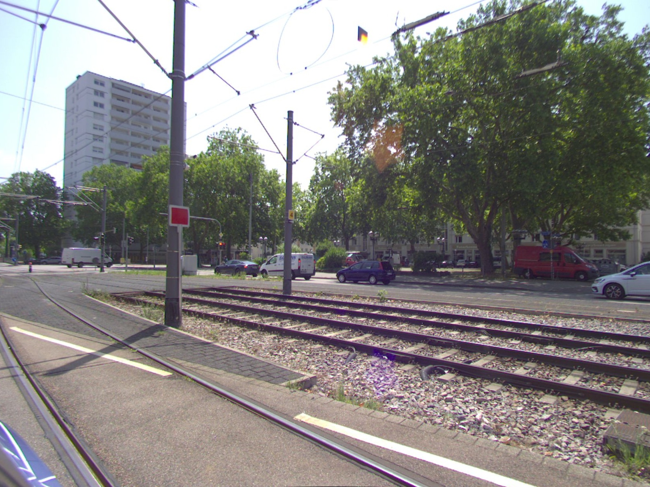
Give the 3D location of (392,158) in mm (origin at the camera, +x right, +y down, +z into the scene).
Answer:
(5234, -6411, 31379)

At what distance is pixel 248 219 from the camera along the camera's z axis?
196 ft

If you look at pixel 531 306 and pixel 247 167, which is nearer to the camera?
pixel 531 306

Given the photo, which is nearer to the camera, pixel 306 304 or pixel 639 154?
pixel 306 304

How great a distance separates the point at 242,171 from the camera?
2318 inches

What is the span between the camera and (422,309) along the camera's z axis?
11227mm

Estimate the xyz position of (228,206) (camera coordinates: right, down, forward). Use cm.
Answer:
(-1716, -639, 7238)

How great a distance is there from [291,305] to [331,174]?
219 feet

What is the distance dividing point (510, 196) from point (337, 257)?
53.6 ft

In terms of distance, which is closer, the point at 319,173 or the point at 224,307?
the point at 224,307

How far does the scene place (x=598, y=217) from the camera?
4480 centimetres

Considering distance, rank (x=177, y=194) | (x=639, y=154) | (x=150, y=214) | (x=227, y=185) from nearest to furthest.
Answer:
(x=639, y=154)
(x=177, y=194)
(x=150, y=214)
(x=227, y=185)

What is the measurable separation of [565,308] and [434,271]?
21.1 metres

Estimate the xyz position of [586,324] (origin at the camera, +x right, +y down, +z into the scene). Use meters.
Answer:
(6.25, 1.89, 9.54)

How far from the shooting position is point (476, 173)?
26.2 metres

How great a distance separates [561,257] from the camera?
28450 mm

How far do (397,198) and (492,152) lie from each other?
13550 mm

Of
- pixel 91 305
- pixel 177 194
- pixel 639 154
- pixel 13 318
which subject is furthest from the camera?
pixel 177 194

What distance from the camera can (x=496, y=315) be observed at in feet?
35.3

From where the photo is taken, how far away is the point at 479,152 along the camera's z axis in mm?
24369

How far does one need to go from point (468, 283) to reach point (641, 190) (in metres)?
38.9

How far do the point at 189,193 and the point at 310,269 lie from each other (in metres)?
41.4

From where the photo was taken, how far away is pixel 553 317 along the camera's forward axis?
417 inches
